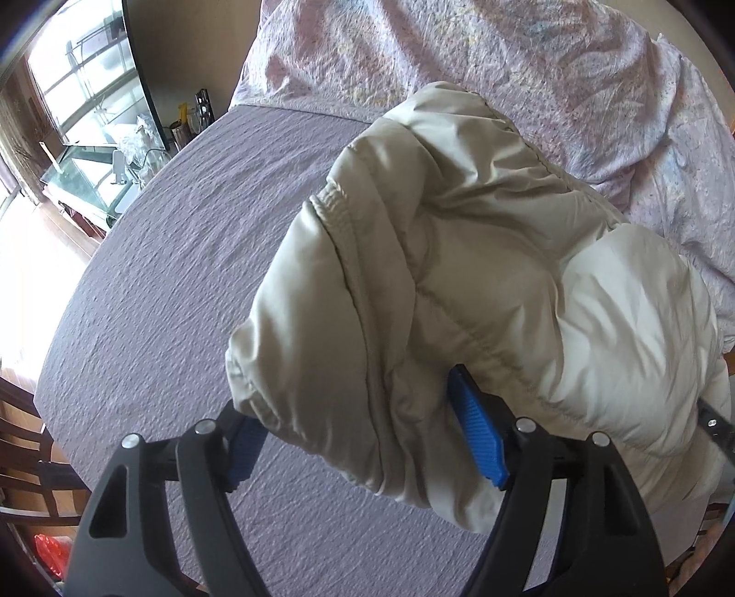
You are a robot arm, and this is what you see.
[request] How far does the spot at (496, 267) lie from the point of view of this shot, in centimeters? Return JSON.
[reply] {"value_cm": 13.7}
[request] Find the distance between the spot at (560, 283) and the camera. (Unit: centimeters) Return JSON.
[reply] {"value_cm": 14.1}
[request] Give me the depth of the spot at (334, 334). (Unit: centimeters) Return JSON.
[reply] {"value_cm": 8.7}
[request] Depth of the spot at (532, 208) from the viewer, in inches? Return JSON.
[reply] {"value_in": 5.2}
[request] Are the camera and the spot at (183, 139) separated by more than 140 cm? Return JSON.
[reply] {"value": false}
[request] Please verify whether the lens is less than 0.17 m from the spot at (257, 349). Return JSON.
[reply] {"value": true}
